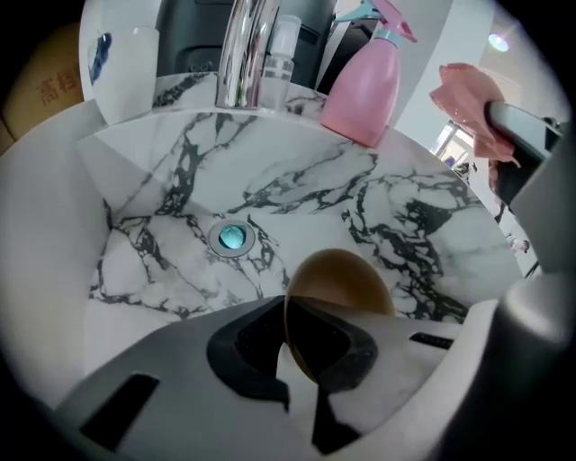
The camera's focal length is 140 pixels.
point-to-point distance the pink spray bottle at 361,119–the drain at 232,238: 8 in
